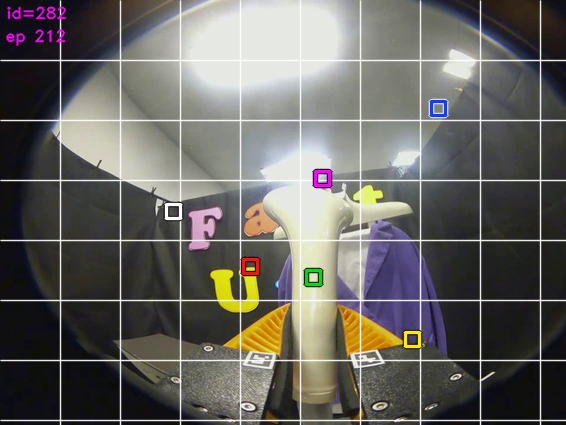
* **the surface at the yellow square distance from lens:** 270mm
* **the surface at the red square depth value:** 1113mm
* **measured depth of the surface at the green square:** 119mm
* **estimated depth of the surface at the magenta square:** 1289mm
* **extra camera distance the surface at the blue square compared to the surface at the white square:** 221mm
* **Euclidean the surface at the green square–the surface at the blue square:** 3006mm
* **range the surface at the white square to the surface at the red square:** 813mm
